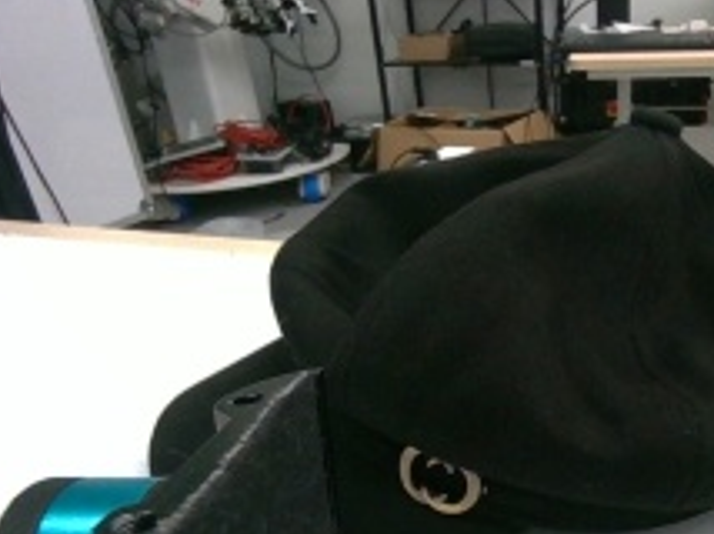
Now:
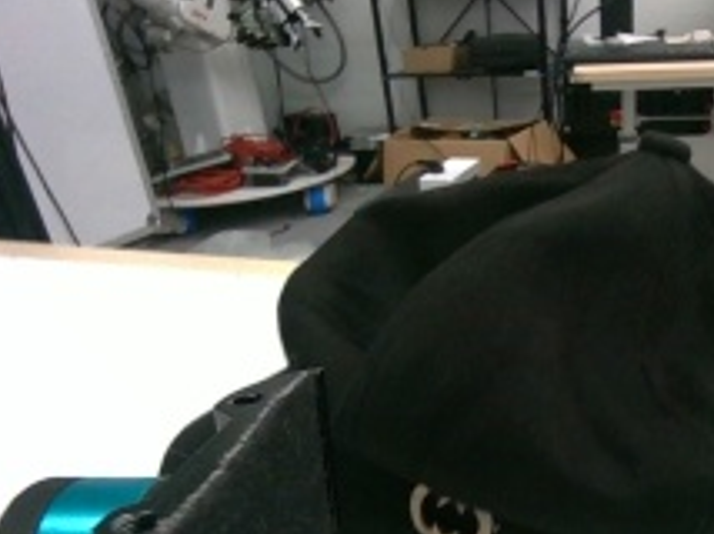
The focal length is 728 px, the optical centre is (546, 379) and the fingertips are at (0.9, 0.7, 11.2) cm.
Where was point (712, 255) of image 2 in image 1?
[701, 228]
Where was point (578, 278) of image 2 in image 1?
[567, 247]
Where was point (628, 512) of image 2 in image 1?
[615, 473]
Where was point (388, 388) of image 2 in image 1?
[378, 347]
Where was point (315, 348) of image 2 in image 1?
[305, 311]
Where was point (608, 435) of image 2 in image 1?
[596, 398]
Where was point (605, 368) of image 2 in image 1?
[593, 335]
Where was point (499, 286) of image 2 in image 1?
[488, 249]
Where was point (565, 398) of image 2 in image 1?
[553, 361]
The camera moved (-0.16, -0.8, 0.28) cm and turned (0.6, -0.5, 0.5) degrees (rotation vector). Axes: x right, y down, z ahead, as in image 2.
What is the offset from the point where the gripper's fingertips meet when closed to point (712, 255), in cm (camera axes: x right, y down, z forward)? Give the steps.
Same point in image 1: (701, 228)
Lens distortion: small
Without the rotation = (701, 228) rotated by (-0.6, 0.5, -0.5) degrees = (706, 234)
Shift in y = 234 − 255 = -21 px
Pixels from centre = 234 − 379 = -145 px
Depth = (focal length × move down − pixels from centre × move ahead) ÷ shift = (728 × (-0.8) − (-145) × 0.28) ÷ (-21) = (-582.4 − (-40.6)) ÷ (-21) = -541.8 ÷ (-21) = 25.8 cm
Right of the camera = (x − centre x) × depth ÷ focal length = (712 − 546) × 25.8 ÷ 728 = 5.9 cm
Down from the camera = (y − centre y) × depth ÷ focal length = (255 − 379) × 25.8 ÷ 728 = -4.4 cm
Offset = (right, down, depth) − fingertips = (5.9, -4.4, 25.8) − (0.9, 0.7, 11.2) = (5.0, -5.1, 14.6) cm
Between the fingers? no
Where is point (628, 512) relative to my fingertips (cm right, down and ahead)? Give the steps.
Same point in image 1: (615, 473)
Lens distortion: small
Without the rotation = (615, 473) rotated by (-0.6, 0.5, -0.5) degrees = (622, 480)
Shift in y = 480 − 512 = -32 px
Pixels from centre = 480 − 379 = 101 px
Depth = (focal length × move down − pixels from centre × move ahead) ÷ shift = (728 × (-0.8) − 101 × 0.28) ÷ (-32) = (-582.4 − 28.28) ÷ (-32) = -610.68 ÷ (-32) = 19.1 cm
Right of the camera = (x − centre x) × depth ÷ focal length = (628 − 546) × 19.1 ÷ 728 = 2.2 cm
Down from the camera = (y − centre y) × depth ÷ focal length = (512 − 379) × 19.1 ÷ 728 = 3.5 cm
Offset = (right, down, depth) − fingertips = (2.2, 3.5, 19.1) − (0.9, 0.7, 11.2) = (1.3, 2.8, 7.9) cm
Between the fingers? no
